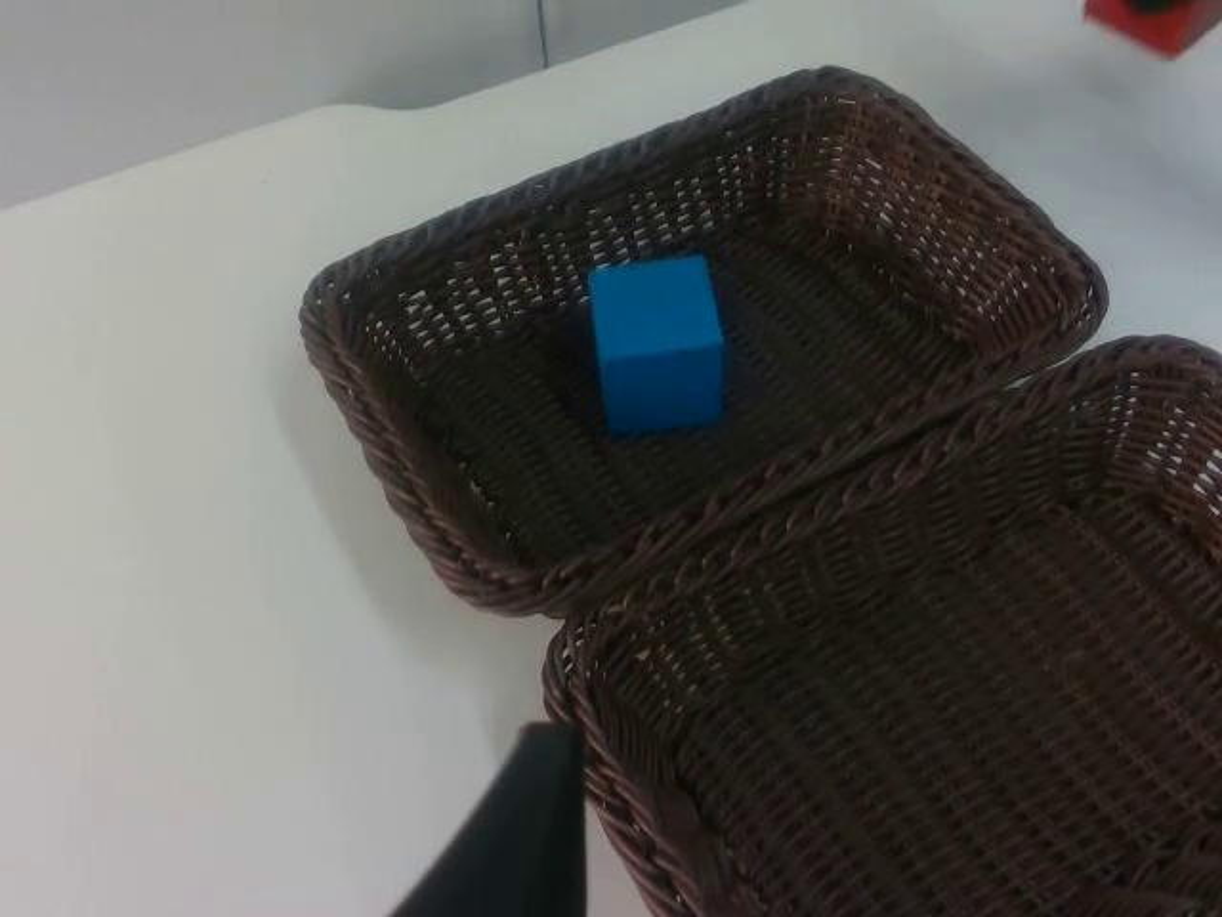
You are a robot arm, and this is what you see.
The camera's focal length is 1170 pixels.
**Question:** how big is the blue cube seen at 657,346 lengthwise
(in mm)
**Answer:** 71 mm

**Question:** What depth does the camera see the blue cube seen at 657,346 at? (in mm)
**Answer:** 459 mm

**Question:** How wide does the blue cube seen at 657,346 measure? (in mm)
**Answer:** 50 mm

